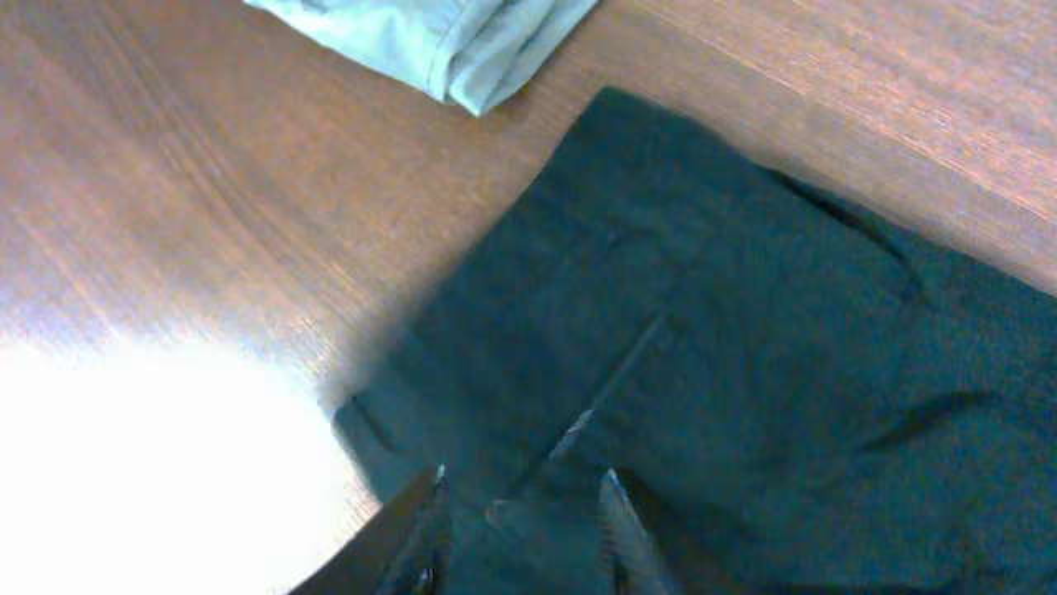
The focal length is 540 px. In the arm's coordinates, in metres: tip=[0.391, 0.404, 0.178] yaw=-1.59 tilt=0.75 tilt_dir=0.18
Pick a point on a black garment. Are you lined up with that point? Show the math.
Black garment: at (805, 361)
Going straight down, the gripper lands at: (592, 476)
Gap right in the picture ≈ 0.106 m
Gap up in the picture ≈ 0.054 m
Picture right, in the arm's axes = (cos(yaw), sin(yaw)) = (cos(-1.59), sin(-1.59)) = (-0.019, -1.000)
Picture up, in the arm's axes = (-sin(yaw), cos(yaw)) = (1.000, -0.019)
Move = gap right · picture right + gap up · picture up = 0.106 · (-0.019, -1.000) + 0.054 · (1.000, -0.019) = (0.052, -0.107) m
Goal = tip + move = (0.391, 0.404) + (0.052, -0.107) = (0.443, 0.297) m
Distance to move = √(0.052² + (-0.107)²) = 0.119 m
Lined up (within 0.02 m)? 0.119 ≥ 0.02, so no
